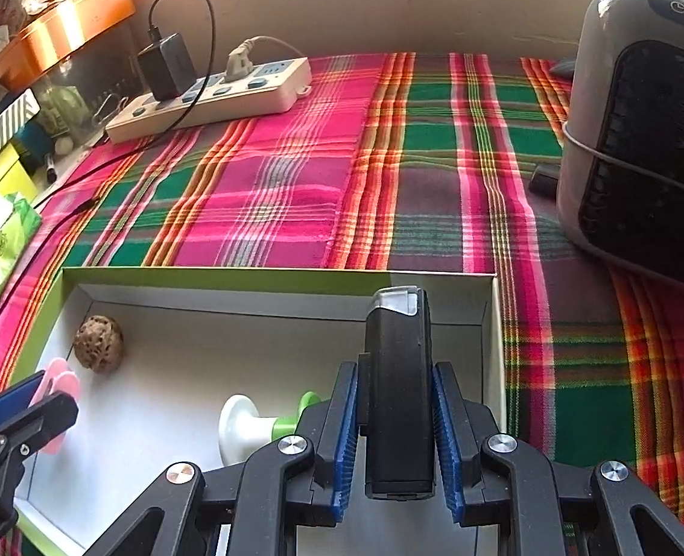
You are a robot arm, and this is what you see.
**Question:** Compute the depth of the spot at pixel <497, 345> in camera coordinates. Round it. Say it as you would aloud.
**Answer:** Eleven centimetres.

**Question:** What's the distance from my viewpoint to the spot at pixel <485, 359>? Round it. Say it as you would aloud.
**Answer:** Thirteen centimetres.

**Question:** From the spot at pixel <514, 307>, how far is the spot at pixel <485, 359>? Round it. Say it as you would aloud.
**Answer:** Four centimetres.

